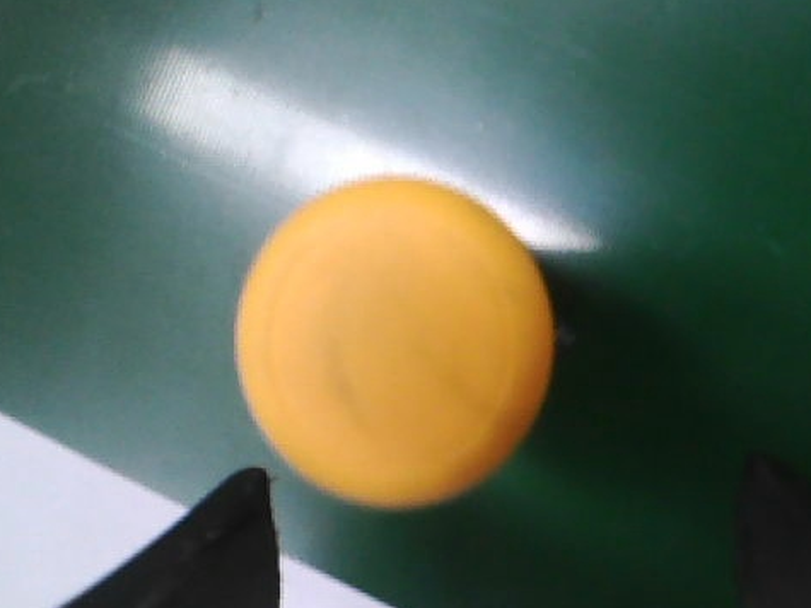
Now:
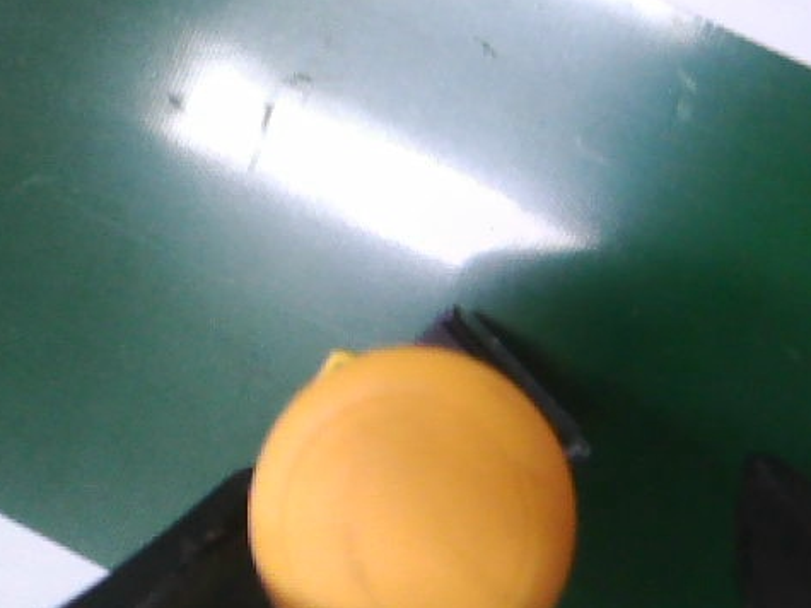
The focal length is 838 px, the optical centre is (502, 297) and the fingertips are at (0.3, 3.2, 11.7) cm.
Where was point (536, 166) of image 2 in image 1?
[520, 62]
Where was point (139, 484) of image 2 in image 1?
[131, 381]
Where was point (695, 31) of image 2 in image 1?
out of view
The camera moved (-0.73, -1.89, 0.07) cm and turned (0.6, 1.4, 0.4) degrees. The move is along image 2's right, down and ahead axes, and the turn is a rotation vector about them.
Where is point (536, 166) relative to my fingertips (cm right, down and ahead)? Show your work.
Match in image 1: (520, 62)
Lens distortion: small
Corrected for the turn = (520, 62) rotated by (-0.6, -1.4, -0.4) degrees = (498, 71)
Parallax in y = 71 - 166 = -95 px
Pixels from centre = 71 - 297 = -226 px
Depth = (focal length * move down - pixels from centre * move ahead) / parallax = (838 * (-1.89) - (-226) * 0.07) / (-95) = (-1583.82 - (-15.82)) / (-95) = -1568 / (-95) = 16.5 cm
Right of the camera = (x - centre x) * depth / focal length = (536 - 502) * 16.5 / 838 = 0.7 cm
Down from the camera = (y - centre y) * depth / focal length = (166 - 297) * 16.5 / 838 = -2.6 cm
Offset = (right, down, depth) - fingertips = (0.7, -2.6, 16.5) - (0.3, 3.2, 11.7) = (0.4, -5.8, 4.8) cm
Would closing now pinch that exact spot? no
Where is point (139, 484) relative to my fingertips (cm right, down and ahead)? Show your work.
Match in image 1: (131, 381)
Lens distortion: small
Corrected for the turn = (131, 381) rotated by (-0.6, -1.4, -0.4) degrees = (106, 394)
Parallax in y = 394 - 484 = -90 px
Pixels from centre = 394 - 297 = 97 px
Depth = (focal length * move down - pixels from centre * move ahead) / parallax = (838 * (-1.89) - 97 * 0.07) / (-90) = (-1583.82 - 6.79) / (-90) = -1590.61 / (-90) = 17.7 cm
Right of the camera = (x - centre x) * depth / focal length = (139 - 502) * 17.7 / 838 = -7.7 cm
Down from the camera = (y - centre y) * depth / focal length = (484 - 297) * 17.7 / 838 = 3.9 cm
Offset = (right, down, depth) - fingertips = (-7.7, 3.9, 17.7) - (0.3, 3.2, 11.7) = (-8.0, 0.7, 6.0) cm
Would closing now pinch that exact spot? no
